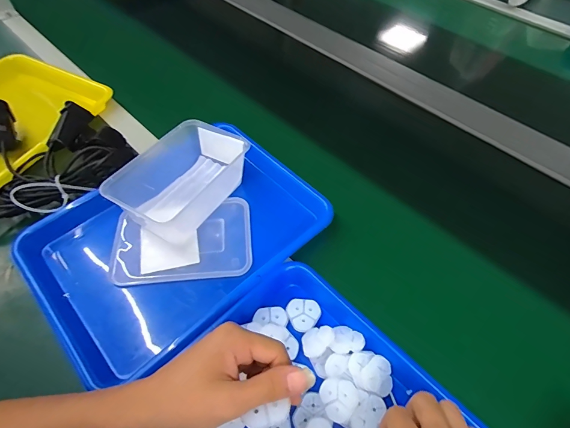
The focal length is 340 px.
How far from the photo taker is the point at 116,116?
62.1 cm

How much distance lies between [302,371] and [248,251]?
195mm

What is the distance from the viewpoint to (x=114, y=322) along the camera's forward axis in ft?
1.235

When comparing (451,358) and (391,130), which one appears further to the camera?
(391,130)

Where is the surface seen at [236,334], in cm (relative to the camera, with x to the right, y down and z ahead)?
(-3.8, 9.4, 26.5)

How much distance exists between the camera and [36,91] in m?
0.687

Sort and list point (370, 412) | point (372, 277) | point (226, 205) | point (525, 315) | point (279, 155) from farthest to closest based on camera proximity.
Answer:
1. point (279, 155)
2. point (372, 277)
3. point (525, 315)
4. point (226, 205)
5. point (370, 412)

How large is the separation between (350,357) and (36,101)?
784 millimetres

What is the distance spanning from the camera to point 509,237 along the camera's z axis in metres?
0.633

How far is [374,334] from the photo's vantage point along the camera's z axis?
0.360 m

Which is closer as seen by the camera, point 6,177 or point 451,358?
point 6,177

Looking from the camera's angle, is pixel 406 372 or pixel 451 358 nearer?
pixel 406 372

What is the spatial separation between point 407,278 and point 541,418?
0.971 feet

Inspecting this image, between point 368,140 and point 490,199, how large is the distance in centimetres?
27.2

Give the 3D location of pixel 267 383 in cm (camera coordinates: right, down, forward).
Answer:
(-1.3, 12.5, 24.9)

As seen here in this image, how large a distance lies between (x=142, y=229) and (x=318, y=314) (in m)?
0.248

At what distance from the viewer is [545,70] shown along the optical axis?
96.7 cm

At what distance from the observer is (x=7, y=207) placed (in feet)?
1.413

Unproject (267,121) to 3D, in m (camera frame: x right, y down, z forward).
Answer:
(-0.082, -0.440, 1.618)

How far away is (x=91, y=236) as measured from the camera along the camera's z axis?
44.5 cm

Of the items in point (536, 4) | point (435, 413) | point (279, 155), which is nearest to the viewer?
point (435, 413)

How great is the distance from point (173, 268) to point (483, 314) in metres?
0.563

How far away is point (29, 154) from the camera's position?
0.484 m
